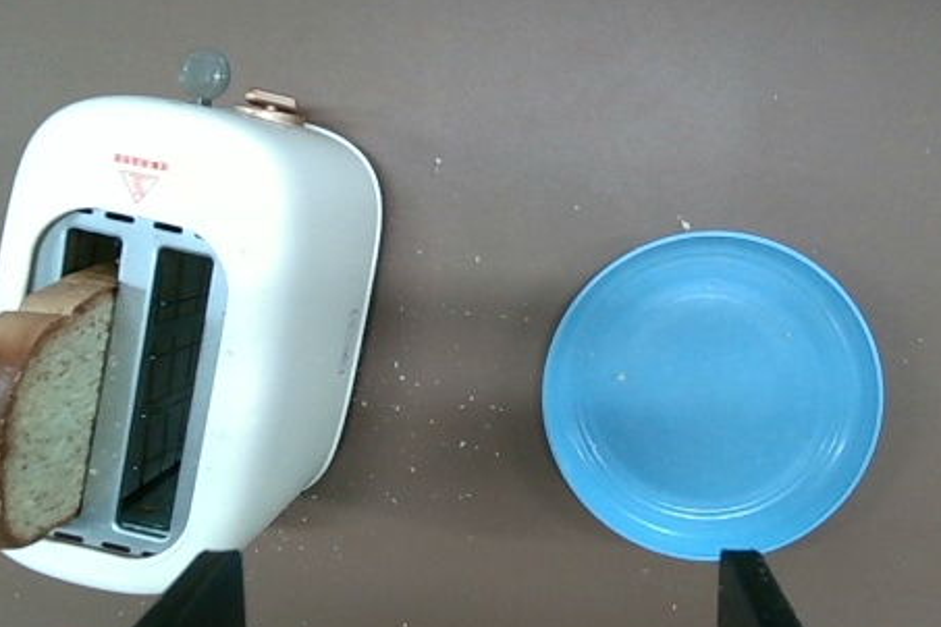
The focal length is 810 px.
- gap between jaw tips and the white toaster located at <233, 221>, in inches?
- approximately 9 in
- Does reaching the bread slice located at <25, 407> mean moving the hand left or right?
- left
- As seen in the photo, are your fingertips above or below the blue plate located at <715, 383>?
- below
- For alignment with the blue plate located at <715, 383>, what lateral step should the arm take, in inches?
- right: 5 in
